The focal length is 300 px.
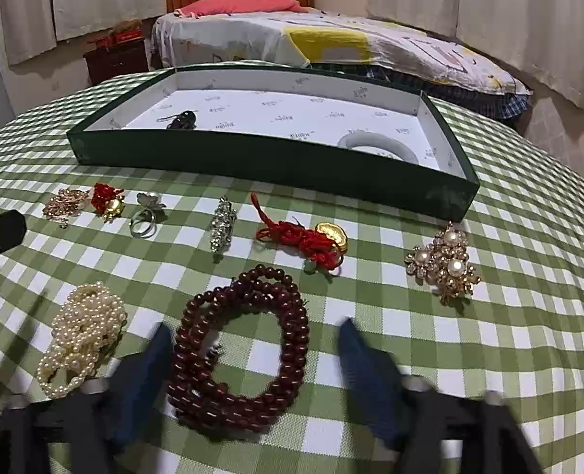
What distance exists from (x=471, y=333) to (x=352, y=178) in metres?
0.117

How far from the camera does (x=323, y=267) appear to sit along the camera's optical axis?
150 mm

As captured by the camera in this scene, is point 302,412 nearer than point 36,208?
Yes

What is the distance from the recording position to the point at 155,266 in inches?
5.62

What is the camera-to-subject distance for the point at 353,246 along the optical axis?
0.164 metres

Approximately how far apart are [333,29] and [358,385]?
71.0 cm

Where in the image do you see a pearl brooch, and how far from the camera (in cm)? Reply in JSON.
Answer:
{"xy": [446, 267], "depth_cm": 14.0}

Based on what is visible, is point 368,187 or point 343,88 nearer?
point 368,187

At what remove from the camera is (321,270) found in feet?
0.490

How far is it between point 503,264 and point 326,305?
0.439 ft

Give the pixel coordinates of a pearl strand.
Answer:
(86,337)

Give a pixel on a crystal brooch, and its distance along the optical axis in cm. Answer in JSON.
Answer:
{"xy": [222, 225], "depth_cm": 16.4}

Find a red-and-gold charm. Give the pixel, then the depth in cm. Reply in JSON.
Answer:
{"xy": [107, 200], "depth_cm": 17.2}

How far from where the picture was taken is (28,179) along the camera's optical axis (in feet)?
0.668

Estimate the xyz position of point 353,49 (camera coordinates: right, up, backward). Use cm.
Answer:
(15.6, 43.1, -57.0)

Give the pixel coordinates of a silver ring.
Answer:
(146,217)

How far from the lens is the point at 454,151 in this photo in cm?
20.7

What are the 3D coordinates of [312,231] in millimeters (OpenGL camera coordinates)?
(11, 3, -157)

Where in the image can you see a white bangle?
(380,143)

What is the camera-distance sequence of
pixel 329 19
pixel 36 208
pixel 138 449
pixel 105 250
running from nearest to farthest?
pixel 138 449, pixel 105 250, pixel 36 208, pixel 329 19

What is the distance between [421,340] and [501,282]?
0.081 meters

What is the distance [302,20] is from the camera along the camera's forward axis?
735 mm

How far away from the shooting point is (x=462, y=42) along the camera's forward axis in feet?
4.056
